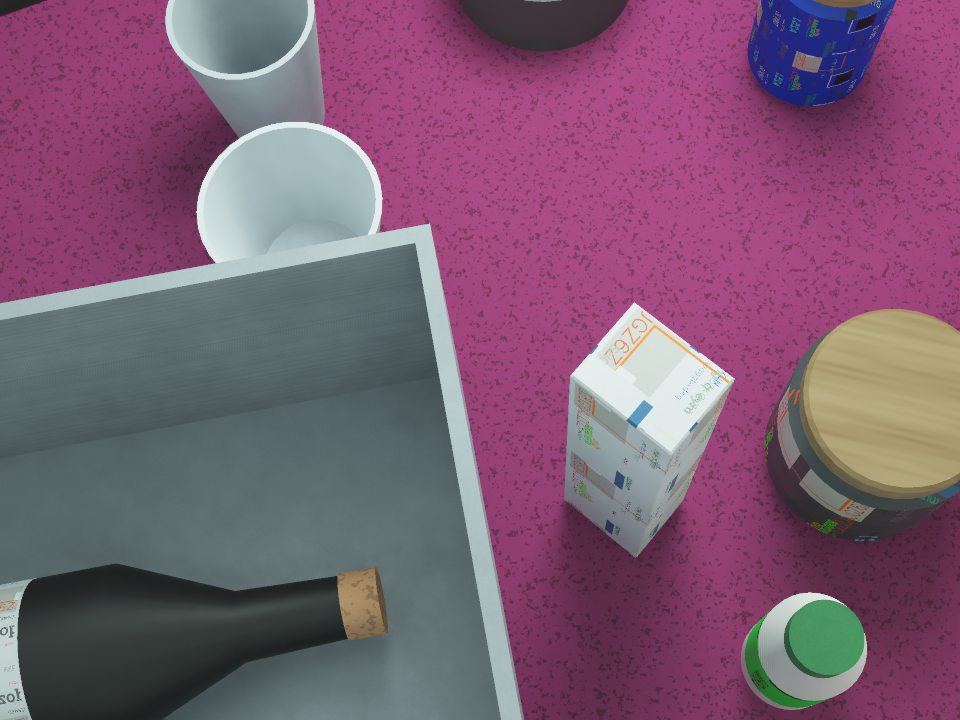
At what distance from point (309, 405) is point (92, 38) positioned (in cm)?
25.2

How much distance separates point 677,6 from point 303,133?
0.232m

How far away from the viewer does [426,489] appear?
2.179ft

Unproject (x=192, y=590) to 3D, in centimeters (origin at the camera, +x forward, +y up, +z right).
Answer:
(60.0, -10.2, -12.7)

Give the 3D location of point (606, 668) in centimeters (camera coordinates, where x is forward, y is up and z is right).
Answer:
(63.6, -14.4, 5.9)

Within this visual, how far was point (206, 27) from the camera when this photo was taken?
0.680m

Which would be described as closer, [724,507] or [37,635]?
[37,635]

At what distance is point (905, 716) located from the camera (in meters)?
0.623

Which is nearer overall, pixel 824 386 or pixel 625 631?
pixel 824 386

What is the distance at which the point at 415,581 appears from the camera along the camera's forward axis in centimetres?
65.0

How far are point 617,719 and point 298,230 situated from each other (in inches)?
11.56

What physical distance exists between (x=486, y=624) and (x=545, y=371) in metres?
0.226

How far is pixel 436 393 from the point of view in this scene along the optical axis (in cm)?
67.9

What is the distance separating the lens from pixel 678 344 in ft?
1.560

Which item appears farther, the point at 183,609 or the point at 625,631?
the point at 625,631

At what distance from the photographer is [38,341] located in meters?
0.548

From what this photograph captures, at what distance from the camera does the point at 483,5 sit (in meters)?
0.720
